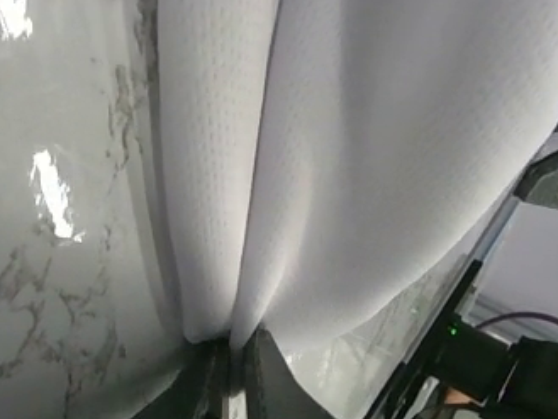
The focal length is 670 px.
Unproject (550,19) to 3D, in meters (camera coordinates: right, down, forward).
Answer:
(0.040, -0.028, 0.102)

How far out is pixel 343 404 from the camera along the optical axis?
37.7 cm

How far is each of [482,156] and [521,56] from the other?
1.8 cm

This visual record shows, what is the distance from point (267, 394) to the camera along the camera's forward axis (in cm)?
10.2

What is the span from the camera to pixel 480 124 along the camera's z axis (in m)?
0.113

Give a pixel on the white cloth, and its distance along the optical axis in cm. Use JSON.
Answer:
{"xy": [367, 102], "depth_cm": 11.5}

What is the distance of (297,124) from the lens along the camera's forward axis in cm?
11.5

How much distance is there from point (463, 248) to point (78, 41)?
52.8 centimetres

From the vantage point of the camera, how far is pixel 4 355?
0.085 meters

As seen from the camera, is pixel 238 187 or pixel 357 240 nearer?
pixel 238 187

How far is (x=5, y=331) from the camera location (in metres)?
0.083

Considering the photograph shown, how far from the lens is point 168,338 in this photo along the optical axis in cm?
12.8

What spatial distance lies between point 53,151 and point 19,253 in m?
0.013

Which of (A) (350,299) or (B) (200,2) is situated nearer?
(B) (200,2)

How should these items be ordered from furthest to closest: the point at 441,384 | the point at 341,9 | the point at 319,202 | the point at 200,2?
the point at 441,384, the point at 319,202, the point at 341,9, the point at 200,2

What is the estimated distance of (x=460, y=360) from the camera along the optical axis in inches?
24.13

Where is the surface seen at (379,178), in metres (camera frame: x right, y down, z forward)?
(0.018, -0.005, 0.123)
